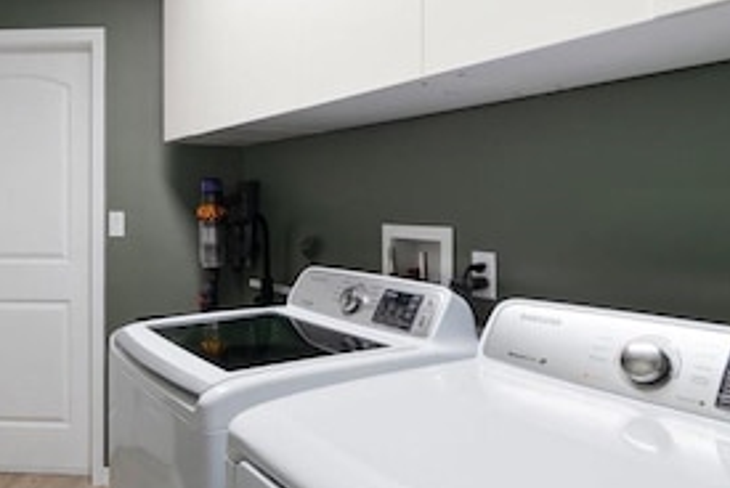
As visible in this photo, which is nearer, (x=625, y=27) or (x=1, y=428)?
(x=625, y=27)

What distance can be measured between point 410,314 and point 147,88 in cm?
181

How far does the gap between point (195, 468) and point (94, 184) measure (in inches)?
77.2

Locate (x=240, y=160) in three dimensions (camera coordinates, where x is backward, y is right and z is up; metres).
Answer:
(-2.71, -0.60, 0.39)

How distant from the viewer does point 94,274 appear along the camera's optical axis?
8.62 feet

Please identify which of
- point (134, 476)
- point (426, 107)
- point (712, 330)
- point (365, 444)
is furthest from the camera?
point (426, 107)

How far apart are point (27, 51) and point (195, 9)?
3.77ft

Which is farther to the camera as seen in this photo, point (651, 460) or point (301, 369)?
point (301, 369)

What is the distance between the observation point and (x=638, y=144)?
134 centimetres

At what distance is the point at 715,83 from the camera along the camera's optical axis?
124cm

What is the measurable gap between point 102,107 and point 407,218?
159 centimetres

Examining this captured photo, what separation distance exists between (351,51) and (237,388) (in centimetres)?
74

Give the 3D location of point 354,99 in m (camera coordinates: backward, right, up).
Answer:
(-1.39, -0.04, 0.33)

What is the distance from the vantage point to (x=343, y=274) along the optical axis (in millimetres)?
1694

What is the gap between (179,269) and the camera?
2.70 meters

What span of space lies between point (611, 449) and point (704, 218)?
1.95 feet

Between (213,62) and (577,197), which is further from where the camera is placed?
(213,62)

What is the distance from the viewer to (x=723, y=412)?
3.12 ft

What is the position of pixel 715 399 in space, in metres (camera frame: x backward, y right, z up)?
(-0.96, 0.44, -0.20)

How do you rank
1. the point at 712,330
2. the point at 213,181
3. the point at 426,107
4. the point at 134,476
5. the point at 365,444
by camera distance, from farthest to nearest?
the point at 213,181 > the point at 426,107 > the point at 134,476 > the point at 712,330 > the point at 365,444

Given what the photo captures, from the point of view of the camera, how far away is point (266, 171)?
98.5 inches

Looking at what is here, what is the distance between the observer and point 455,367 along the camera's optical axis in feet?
3.88

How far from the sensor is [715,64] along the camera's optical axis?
124cm
